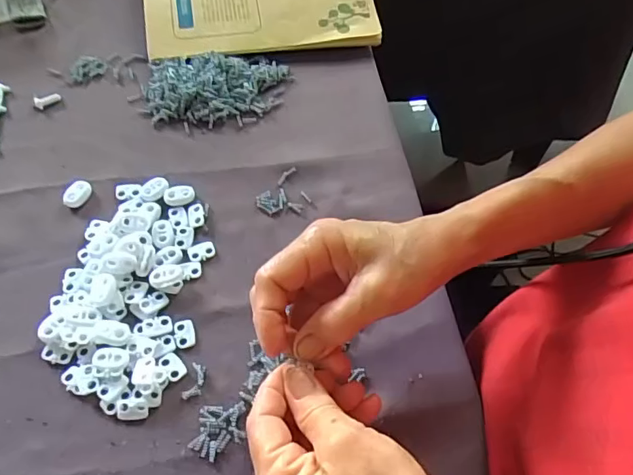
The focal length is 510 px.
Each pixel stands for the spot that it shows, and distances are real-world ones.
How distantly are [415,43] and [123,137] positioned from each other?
370mm

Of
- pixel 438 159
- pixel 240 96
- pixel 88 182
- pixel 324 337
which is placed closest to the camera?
pixel 324 337

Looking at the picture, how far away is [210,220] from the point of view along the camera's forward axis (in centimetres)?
38.9

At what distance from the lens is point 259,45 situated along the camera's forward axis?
1.552 feet

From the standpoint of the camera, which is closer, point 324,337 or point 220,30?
point 324,337

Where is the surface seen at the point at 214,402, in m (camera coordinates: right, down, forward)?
(-0.063, 0.103, 0.323)

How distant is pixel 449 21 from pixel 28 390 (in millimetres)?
560

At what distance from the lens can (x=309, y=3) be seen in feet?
1.61

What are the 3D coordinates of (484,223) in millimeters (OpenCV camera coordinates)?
(97, -8, 290)

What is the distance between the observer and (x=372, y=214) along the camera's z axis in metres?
0.40

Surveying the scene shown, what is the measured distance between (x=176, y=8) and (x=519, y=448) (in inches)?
17.94

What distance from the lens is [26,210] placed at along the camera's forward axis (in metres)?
0.39

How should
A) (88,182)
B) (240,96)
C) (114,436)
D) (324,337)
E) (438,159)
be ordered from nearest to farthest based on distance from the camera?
1. (324,337)
2. (114,436)
3. (88,182)
4. (240,96)
5. (438,159)

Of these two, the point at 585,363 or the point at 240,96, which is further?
the point at 240,96

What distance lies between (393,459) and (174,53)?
39.2 cm

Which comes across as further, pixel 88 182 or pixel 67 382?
pixel 88 182

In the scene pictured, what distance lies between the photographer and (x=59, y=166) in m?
0.41

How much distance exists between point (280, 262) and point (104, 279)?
15.1cm

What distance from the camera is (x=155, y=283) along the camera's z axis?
35.4cm

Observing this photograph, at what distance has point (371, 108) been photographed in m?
0.45

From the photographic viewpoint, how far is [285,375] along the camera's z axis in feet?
0.88

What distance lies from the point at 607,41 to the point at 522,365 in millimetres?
541

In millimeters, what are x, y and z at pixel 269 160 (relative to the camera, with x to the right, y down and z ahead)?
(-37, -62, 419)
